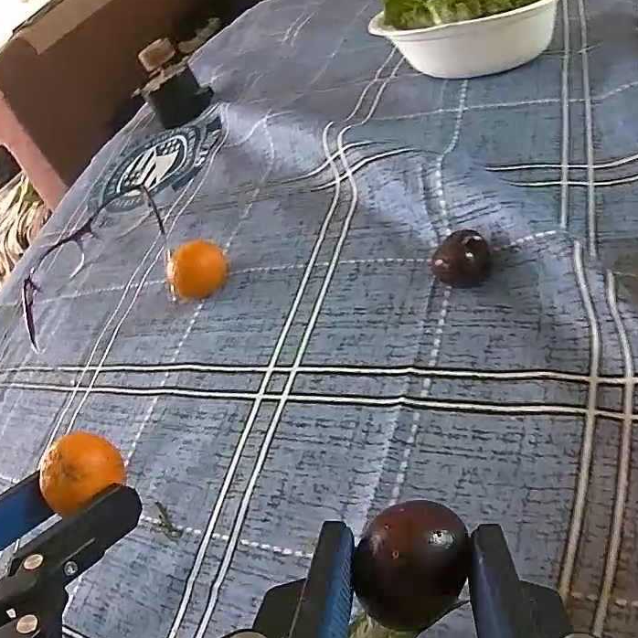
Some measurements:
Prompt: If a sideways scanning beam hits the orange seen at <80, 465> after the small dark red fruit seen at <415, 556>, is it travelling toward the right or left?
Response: left

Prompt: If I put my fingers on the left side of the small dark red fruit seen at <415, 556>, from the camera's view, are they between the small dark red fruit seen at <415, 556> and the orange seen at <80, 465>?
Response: yes

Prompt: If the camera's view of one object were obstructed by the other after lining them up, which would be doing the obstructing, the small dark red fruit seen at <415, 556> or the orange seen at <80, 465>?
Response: the small dark red fruit

